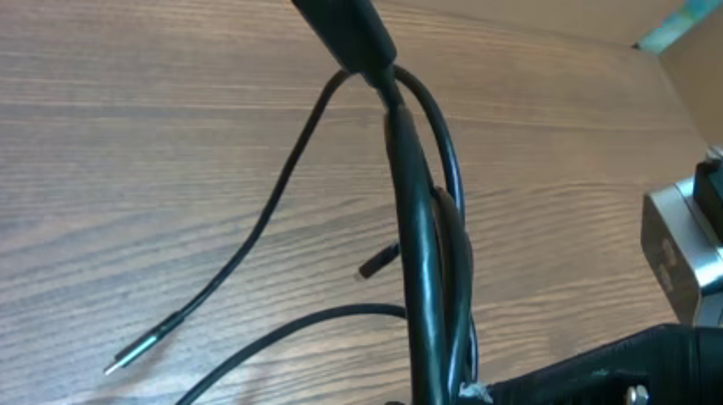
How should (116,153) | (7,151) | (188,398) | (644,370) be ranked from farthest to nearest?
(116,153)
(7,151)
(188,398)
(644,370)

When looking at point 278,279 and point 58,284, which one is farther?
point 278,279

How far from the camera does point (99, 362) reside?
14.68 inches

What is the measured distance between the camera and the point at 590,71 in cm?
83.2

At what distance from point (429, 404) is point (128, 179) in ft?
1.328

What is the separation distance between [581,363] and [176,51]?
0.465m

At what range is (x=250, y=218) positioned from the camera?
46.8cm

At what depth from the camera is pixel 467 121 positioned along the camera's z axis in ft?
2.120

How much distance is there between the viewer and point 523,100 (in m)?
0.714

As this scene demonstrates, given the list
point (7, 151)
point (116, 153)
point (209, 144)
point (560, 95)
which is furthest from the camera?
point (560, 95)

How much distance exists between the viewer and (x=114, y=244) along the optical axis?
16.29 inches

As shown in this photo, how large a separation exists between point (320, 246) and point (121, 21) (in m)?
0.249

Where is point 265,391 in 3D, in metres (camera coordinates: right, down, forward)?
(-0.066, 0.133, 0.404)

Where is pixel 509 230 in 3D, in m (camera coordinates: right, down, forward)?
(0.157, 0.030, 0.587)

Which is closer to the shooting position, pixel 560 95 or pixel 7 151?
pixel 7 151

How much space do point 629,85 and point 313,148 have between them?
1.941 feet

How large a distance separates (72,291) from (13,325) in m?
0.036

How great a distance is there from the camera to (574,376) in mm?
144

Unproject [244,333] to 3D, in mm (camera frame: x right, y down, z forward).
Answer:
(-82, 95, 419)

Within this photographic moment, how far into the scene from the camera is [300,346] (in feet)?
1.415

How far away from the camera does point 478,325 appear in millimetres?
510

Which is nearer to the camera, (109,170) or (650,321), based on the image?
(109,170)

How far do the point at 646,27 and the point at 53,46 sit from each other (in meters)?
0.830
